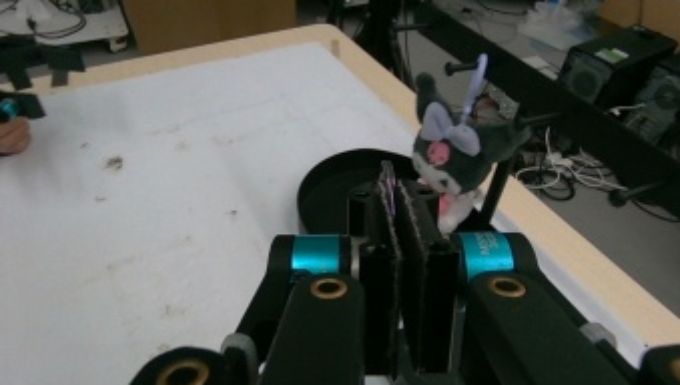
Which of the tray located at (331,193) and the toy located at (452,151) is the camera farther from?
The tray
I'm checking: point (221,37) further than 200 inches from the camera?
No
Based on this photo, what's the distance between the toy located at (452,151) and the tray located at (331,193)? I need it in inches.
About 6.5 inches
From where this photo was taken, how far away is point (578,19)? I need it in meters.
About 2.251 meters
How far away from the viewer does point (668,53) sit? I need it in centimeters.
About 144.2 centimeters
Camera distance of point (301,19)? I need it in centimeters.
About 218.3 centimeters
